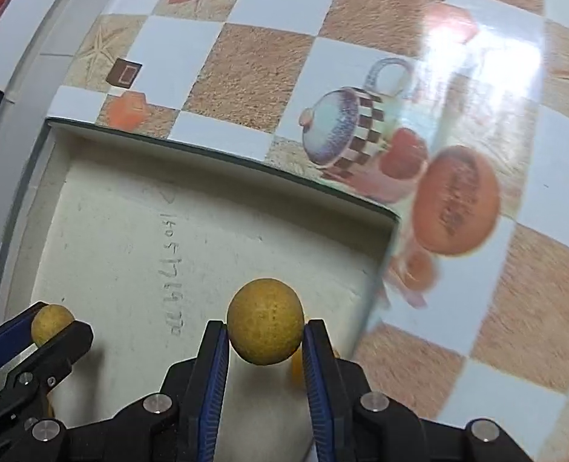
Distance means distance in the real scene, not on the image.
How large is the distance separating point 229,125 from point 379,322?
0.127 meters

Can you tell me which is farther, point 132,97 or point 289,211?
point 132,97

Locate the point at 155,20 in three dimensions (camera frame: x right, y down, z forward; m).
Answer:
(-0.088, -0.148, 0.220)

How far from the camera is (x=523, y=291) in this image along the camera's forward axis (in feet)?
0.473

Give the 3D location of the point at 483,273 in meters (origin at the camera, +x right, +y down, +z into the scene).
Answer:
(0.090, 0.018, 0.151)

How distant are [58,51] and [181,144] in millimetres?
1363

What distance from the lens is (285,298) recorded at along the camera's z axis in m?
0.112

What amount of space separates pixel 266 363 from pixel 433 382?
0.088 m

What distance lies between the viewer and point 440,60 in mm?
169

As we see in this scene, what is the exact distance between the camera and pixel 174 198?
0.624 feet

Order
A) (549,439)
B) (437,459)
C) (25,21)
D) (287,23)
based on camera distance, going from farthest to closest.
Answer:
(25,21), (287,23), (549,439), (437,459)

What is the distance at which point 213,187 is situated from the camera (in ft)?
0.607

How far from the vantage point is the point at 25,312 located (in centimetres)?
16.1

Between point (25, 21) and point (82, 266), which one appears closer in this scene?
point (82, 266)

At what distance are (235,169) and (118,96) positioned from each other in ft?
0.395

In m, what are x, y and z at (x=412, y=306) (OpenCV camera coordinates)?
(0.058, 0.033, 0.158)

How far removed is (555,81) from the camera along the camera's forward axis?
0.492 ft

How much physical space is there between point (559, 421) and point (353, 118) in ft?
0.611

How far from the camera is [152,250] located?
189 mm

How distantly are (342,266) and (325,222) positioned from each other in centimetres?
2.1

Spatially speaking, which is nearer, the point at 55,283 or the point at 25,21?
the point at 55,283

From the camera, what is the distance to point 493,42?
0.162m

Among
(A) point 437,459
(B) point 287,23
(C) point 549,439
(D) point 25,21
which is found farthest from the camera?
(D) point 25,21
